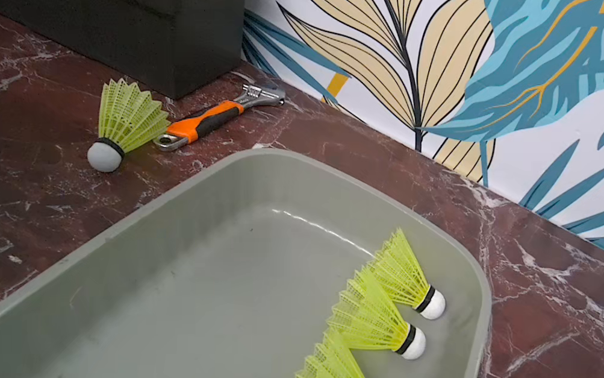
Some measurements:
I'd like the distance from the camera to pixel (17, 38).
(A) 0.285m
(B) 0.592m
(B) 0.592m
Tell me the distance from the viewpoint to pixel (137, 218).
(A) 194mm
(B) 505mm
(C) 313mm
(C) 313mm
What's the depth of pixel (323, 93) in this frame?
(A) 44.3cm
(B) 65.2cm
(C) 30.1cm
(B) 65.2cm
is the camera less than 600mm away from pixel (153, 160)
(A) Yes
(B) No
(A) Yes
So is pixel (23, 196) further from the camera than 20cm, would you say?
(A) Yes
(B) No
(A) Yes
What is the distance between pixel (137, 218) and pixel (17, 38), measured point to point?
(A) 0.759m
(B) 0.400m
(B) 0.400m
